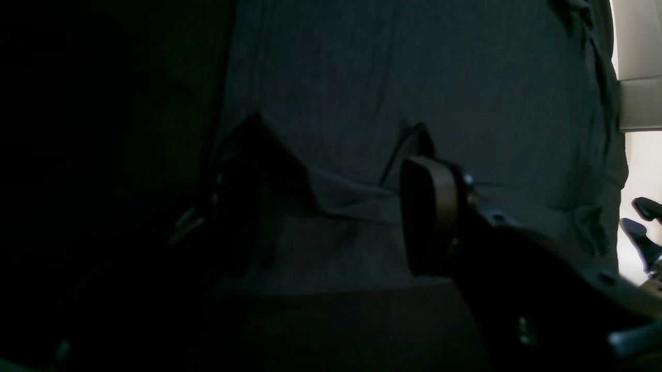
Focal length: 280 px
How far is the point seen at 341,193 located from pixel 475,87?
approx 7.5 inches
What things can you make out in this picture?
A dark piece of cloth, dark gripper parts in front of it, and a bright white area at the right edge.
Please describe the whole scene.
The photo is very dark, with a dark, creased piece of fabric spread across most of the view. Black gripper parts show in the lower part of the picture, and a bright white area stands out along the right edge.
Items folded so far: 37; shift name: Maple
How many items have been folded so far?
37 items
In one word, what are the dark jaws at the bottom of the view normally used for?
Gripping
